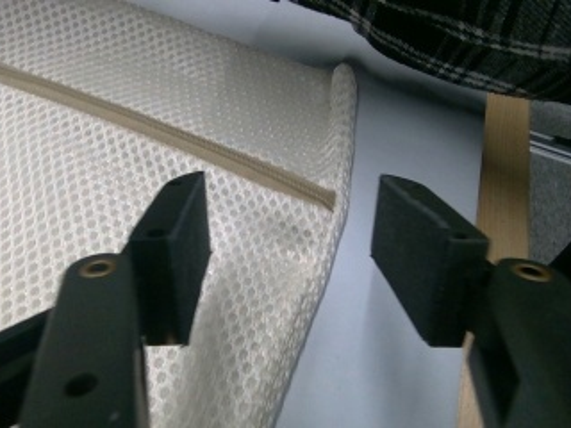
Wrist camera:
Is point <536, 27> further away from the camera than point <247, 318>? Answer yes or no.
yes
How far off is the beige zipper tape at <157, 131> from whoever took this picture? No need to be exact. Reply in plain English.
The depth is 6 inches.
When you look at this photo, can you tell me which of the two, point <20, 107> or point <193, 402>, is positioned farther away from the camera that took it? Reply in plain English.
Looks like point <20, 107>.
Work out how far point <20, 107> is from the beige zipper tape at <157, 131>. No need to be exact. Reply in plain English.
I'd say 2 inches.
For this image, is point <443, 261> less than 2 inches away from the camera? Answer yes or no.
no
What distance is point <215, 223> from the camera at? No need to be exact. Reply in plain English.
About 5 inches from the camera.
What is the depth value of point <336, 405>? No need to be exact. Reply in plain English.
It's 5 inches away.
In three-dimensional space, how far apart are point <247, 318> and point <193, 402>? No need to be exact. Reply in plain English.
It's about 1 inch.
